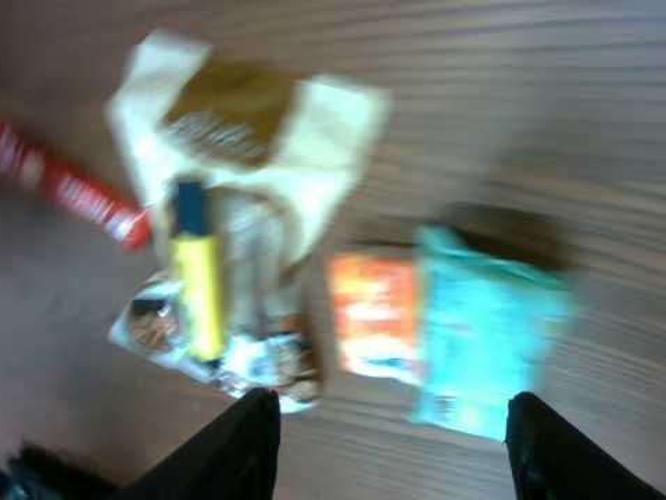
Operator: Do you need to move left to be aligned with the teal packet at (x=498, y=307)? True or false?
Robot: False.
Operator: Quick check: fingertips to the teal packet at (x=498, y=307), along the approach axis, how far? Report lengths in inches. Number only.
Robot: 4.6
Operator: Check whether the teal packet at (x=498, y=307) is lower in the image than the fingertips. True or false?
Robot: False.
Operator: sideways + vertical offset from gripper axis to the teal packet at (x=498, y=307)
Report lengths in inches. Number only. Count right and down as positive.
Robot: 1.9, 1.9
